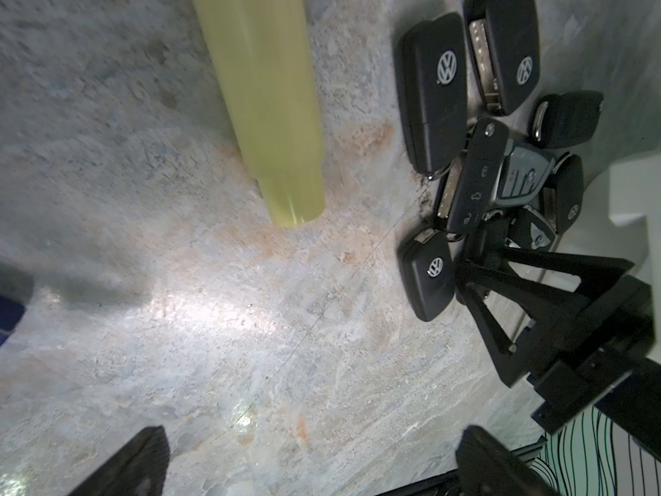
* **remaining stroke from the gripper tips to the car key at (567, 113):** 160 mm
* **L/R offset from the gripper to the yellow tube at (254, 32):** 15 mm left
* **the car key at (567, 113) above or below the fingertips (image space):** above
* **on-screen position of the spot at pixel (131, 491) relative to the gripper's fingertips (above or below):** below
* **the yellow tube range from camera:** 83 mm
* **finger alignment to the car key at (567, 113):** 173 mm right, 86 mm up
